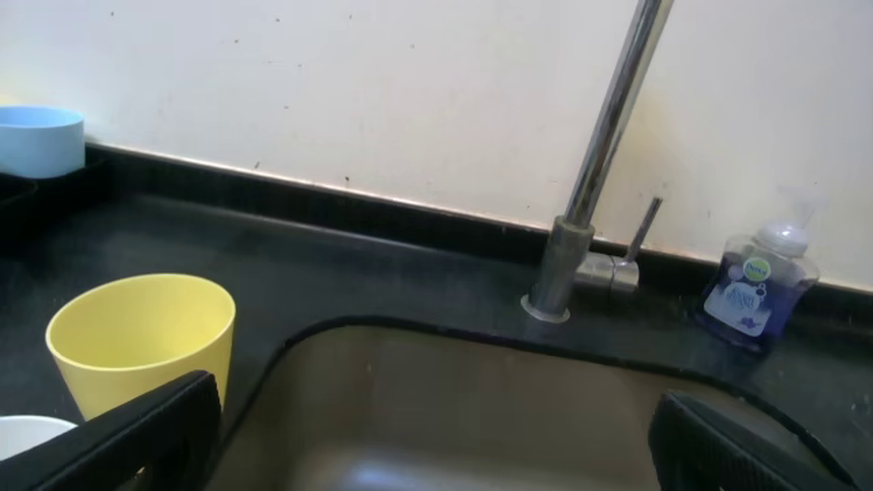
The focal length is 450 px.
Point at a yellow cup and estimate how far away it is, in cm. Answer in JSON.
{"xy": [141, 332], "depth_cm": 25.5}
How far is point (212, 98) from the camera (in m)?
0.469
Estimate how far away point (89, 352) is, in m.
0.227
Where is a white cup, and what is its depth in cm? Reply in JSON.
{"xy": [25, 430], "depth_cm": 23.5}
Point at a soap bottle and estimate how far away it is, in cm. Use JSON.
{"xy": [765, 277], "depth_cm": 43.4}
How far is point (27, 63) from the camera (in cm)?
45.9
